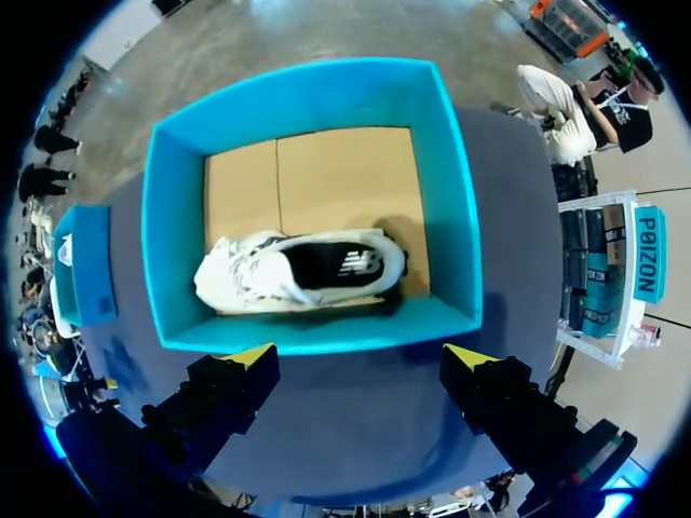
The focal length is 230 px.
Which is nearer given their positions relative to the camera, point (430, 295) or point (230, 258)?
point (230, 258)

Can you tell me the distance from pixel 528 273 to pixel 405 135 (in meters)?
0.324

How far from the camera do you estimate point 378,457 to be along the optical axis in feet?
1.175

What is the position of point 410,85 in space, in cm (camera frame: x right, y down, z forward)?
(6.2, -22.2, 21.1)

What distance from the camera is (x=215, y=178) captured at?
30.7 cm

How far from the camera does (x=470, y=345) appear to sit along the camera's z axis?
1.122ft

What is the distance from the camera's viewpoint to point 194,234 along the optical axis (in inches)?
11.37

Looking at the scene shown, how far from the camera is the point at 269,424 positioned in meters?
0.348

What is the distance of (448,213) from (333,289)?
15.5 centimetres

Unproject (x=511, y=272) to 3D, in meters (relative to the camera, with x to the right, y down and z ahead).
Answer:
(0.262, 0.012, 0.334)

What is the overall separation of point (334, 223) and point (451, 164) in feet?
0.596

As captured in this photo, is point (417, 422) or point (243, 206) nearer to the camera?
point (243, 206)

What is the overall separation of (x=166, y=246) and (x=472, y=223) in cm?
36.4

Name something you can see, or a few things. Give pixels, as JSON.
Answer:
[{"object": "white shoe", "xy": [302, 270]}]

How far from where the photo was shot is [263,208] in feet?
1.035

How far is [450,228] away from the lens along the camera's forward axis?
0.234m

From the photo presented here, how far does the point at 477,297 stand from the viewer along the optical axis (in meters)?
0.194

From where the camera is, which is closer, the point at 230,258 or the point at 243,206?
the point at 230,258
